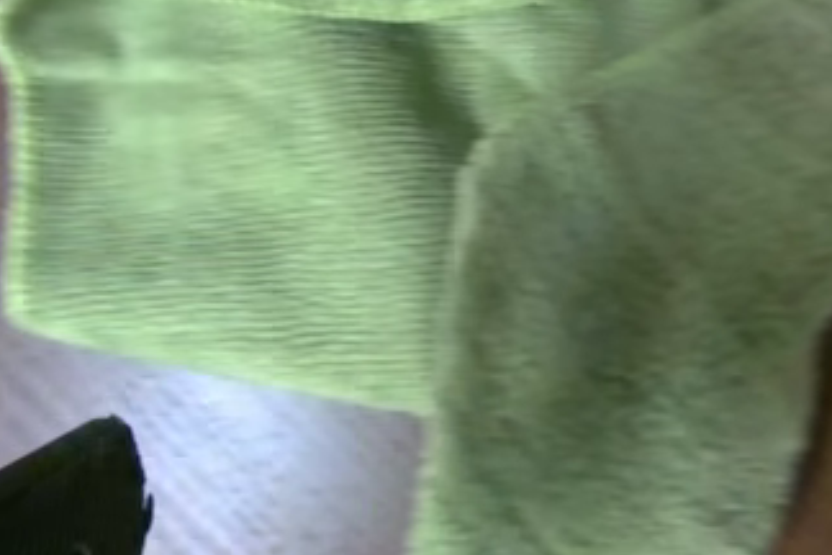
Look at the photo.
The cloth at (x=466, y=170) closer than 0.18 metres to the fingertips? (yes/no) Yes
